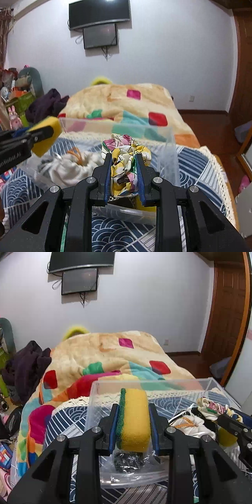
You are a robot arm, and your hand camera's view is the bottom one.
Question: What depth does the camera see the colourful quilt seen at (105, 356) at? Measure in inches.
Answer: I'd say 21.8 in.

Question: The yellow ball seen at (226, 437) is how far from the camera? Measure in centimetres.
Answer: Approximately 9.6 cm.

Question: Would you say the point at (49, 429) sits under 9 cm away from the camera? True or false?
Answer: False

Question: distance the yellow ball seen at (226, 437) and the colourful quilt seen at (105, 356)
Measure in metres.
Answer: They're about 0.539 m apart.

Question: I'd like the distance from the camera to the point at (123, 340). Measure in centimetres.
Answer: Depth: 68.2 cm.

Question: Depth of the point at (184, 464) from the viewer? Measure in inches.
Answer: The depth is 1.7 in.

